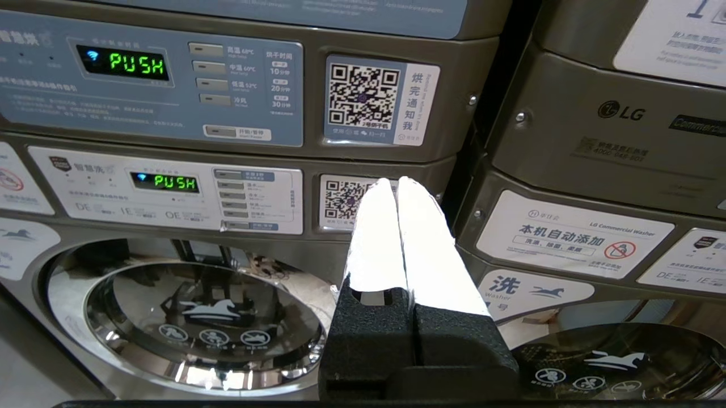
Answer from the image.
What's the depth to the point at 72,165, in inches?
15.2 in.
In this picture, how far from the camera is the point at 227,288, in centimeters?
58.0 cm.
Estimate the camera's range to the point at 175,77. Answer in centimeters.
31.5 cm.
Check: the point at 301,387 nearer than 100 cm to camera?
Yes.
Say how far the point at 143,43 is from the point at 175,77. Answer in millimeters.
33 mm.
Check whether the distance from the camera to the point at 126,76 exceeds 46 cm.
No.
